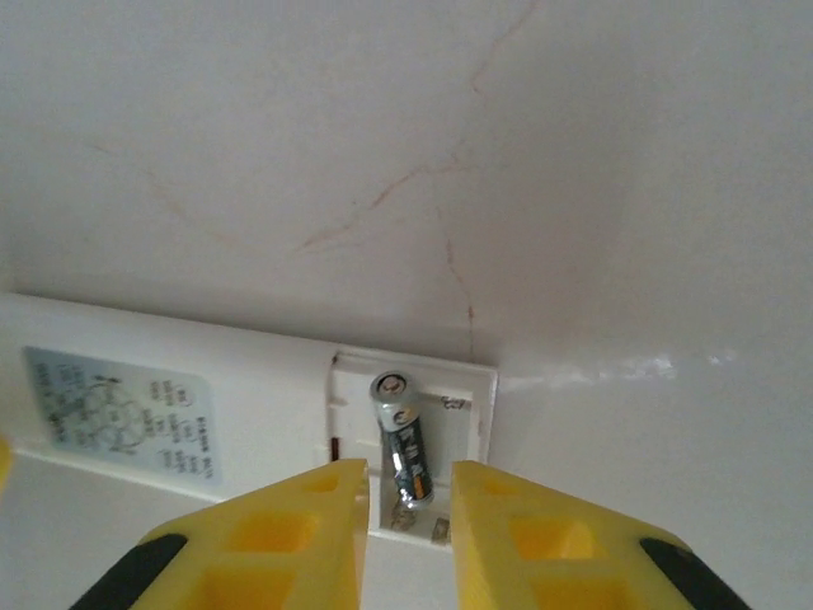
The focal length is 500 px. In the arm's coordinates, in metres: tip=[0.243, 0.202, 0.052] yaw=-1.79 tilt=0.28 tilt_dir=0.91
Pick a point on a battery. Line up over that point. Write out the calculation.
Battery: pixel (394, 393)
Where the gripper would land: (439, 410)
Error right in the image ≈ -0.010 m
Error up in the image ≈ 0.006 m
Image right, in the arm's axes = (cos(yaw), sin(yaw)) = (cos(-1.79), sin(-1.79)) = (-0.217, -0.976)
Image up, in the arm's axes = (-sin(yaw), cos(yaw)) = (0.976, -0.217)
Move = error right × image right + error up × image up = -0.010 × (-0.217, -0.976) + 0.006 × (0.976, -0.217) = (0.008, 0.008) m
New position = tip + move = (0.243, 0.202) + (0.008, 0.008) = (0.251, 0.210) m
Length of the move = √(0.008² + 0.008²) = 0.011 m
Lined up already (within 0.02 m)? 0.011 < 0.02, so yes
